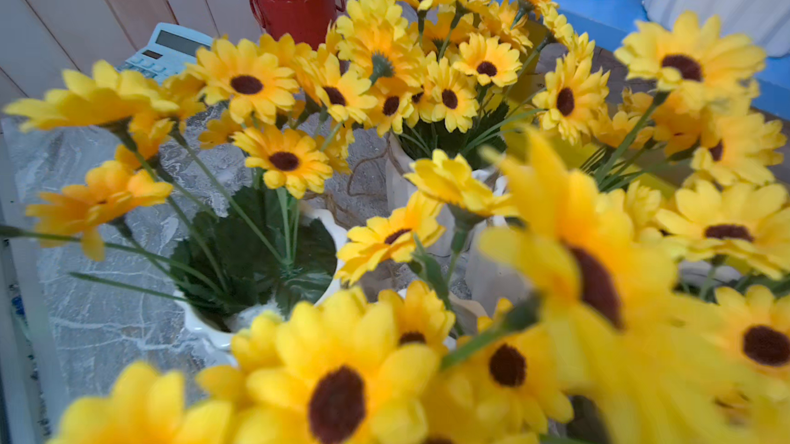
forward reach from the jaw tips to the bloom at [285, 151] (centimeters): 8
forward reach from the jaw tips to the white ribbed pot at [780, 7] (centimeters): 13
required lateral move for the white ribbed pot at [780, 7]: right
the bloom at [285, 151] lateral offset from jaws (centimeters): 6 left
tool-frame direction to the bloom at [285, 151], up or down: up
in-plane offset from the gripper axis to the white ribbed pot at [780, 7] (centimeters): 18 right; 12 up
